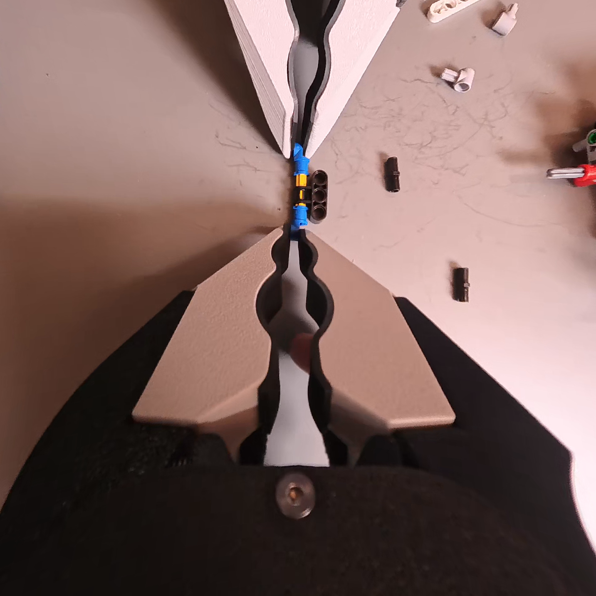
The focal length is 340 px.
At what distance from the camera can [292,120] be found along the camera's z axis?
129mm

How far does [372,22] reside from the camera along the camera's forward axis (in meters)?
0.11

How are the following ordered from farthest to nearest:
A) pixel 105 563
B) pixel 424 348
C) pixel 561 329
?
pixel 561 329 > pixel 424 348 > pixel 105 563

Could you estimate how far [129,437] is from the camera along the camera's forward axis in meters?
0.06

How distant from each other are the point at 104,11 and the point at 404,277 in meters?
0.19

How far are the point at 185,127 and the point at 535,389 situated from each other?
8.06 inches

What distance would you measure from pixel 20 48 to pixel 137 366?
6.80 inches

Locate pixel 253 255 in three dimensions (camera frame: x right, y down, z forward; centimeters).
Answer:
(-1.5, -1.5, 11.1)

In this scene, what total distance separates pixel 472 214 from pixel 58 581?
0.18 metres

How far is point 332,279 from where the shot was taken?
0.332ft

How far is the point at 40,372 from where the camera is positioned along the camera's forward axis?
14.7 centimetres

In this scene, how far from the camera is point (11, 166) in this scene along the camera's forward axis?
0.14m

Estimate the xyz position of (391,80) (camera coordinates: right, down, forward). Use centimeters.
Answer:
(4.6, -10.9, 15.4)

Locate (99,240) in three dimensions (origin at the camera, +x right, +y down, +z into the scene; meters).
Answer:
(-0.089, -0.027, 0.147)

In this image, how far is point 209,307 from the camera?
0.09 m

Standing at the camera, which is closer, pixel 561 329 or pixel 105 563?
pixel 105 563

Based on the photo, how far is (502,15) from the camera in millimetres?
149

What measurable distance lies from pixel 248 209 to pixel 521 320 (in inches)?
5.49

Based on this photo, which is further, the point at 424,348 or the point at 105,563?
the point at 424,348

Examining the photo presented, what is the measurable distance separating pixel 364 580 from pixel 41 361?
156 mm

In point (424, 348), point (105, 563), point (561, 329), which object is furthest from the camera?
point (561, 329)

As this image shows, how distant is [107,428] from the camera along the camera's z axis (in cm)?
6.5

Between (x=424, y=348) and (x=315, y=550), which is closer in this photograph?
(x=315, y=550)
